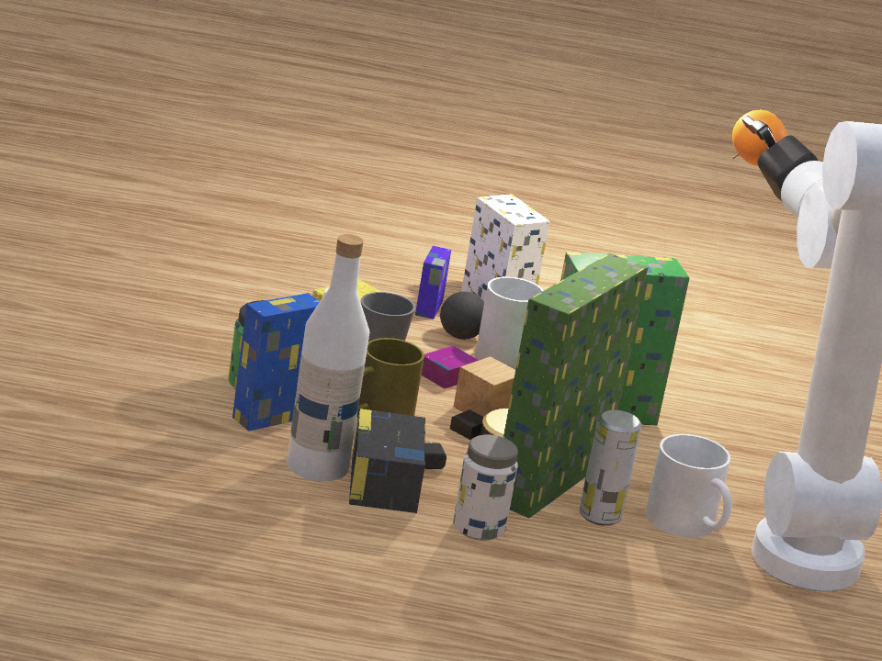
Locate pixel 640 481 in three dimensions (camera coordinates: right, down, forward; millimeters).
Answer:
(251, 190, 2741)

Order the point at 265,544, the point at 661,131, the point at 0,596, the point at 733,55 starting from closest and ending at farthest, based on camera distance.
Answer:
1. the point at 0,596
2. the point at 265,544
3. the point at 661,131
4. the point at 733,55

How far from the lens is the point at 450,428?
9.147ft

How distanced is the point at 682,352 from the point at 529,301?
640 millimetres

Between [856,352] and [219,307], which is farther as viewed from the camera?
[219,307]

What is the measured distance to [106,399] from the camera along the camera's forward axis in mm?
2722

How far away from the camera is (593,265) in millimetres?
2638

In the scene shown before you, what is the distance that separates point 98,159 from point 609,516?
1.207 meters

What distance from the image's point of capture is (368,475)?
2561 mm

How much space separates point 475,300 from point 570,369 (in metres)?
0.469

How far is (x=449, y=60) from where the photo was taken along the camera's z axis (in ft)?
13.611

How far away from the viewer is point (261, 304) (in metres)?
2.666

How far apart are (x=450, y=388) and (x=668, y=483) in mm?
397

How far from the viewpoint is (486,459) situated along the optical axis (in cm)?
250.2

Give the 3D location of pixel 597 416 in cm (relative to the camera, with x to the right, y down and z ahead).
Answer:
(19.3, 10.6, 269.0)

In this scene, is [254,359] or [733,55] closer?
[254,359]

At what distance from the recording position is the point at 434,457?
267.9 cm
